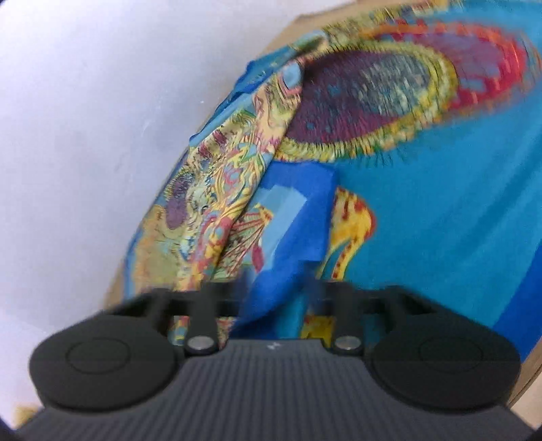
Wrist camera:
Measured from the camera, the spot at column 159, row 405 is 39 mm away.
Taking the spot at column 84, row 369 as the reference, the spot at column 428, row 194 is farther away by 79 mm.
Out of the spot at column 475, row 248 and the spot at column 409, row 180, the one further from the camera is the spot at column 409, row 180.
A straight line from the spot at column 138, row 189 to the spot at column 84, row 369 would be 810 mm long.
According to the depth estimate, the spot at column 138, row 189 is 723 mm from the camera.
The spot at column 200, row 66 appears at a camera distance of 635 mm.
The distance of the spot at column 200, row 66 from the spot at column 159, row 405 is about 840 mm.
